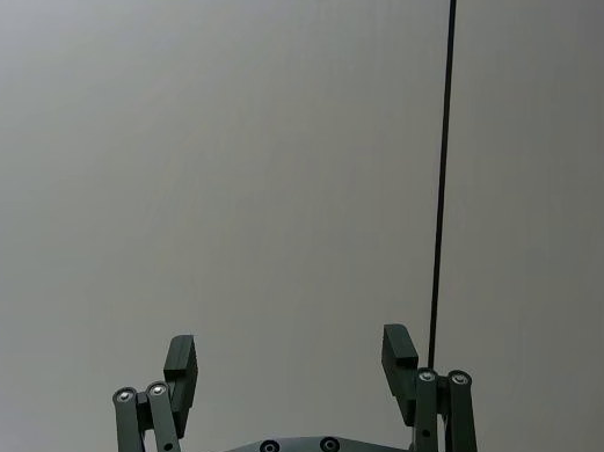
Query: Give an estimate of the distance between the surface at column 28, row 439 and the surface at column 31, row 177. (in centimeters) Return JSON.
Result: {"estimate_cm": 26.8}
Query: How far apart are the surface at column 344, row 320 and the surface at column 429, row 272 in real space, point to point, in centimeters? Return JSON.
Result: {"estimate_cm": 7.5}
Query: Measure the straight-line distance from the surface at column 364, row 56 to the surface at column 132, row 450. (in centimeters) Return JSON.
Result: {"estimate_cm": 31.5}
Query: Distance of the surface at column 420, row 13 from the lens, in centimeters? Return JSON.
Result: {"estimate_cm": 34.0}
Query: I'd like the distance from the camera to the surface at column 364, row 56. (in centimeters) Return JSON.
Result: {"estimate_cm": 35.2}
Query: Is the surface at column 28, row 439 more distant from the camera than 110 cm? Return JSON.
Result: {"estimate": false}
